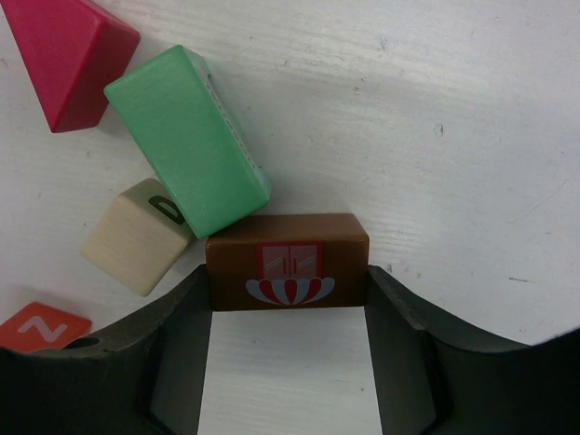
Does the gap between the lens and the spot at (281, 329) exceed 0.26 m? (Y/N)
N
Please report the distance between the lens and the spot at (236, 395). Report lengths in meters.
around 0.187 m
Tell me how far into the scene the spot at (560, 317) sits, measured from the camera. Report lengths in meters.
around 0.175 m
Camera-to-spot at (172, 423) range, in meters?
around 0.091 m
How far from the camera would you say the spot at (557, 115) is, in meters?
around 0.146 m
